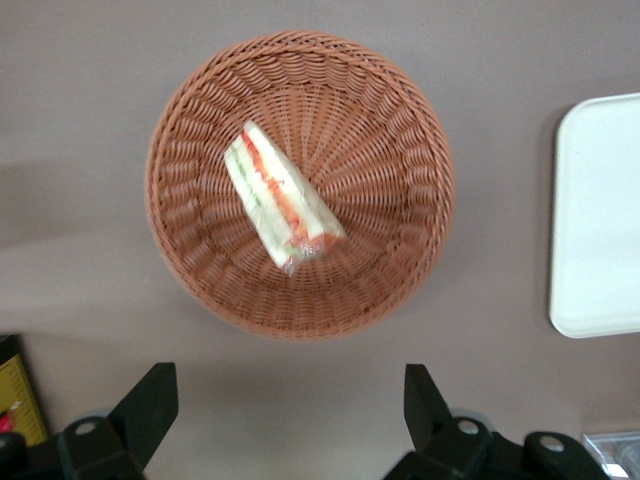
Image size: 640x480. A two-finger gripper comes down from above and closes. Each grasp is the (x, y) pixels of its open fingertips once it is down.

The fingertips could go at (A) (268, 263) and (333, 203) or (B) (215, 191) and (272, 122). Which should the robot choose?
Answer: A

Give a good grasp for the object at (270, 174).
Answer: [[248, 250], [319, 179]]

